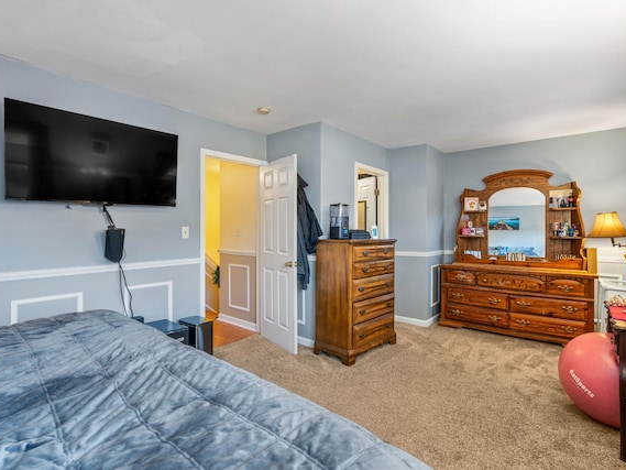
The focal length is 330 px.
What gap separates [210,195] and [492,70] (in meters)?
4.34

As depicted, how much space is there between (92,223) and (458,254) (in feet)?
13.7

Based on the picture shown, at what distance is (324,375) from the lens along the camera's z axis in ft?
9.29

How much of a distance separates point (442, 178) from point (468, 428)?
137 inches

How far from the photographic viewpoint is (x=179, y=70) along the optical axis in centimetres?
235

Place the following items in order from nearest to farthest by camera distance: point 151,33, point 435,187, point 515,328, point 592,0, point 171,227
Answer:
point 592,0, point 151,33, point 171,227, point 515,328, point 435,187

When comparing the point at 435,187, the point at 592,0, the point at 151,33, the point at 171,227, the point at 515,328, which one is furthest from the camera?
the point at 435,187

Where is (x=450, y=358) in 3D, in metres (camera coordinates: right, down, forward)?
(1.34, 1.20, 3.20)

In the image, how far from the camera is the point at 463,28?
1.83 m

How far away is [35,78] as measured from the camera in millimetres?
2326

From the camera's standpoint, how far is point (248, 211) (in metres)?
4.19

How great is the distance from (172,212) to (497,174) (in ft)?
12.8

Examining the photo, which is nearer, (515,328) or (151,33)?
(151,33)

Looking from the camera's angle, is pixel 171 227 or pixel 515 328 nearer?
pixel 171 227

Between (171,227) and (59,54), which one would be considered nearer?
(59,54)

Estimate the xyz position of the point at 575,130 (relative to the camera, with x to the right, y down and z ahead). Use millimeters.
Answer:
(2920, -1159, 3614)

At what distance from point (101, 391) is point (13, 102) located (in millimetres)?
2137

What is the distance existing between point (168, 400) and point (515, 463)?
6.08 feet

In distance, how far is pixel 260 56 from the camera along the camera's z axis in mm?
2147

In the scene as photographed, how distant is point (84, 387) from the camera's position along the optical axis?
3.43 feet

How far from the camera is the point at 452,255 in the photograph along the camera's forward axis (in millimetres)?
4742

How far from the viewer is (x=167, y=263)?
3024 millimetres

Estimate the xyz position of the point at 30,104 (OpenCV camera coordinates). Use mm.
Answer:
(-1842, -853, 2201)
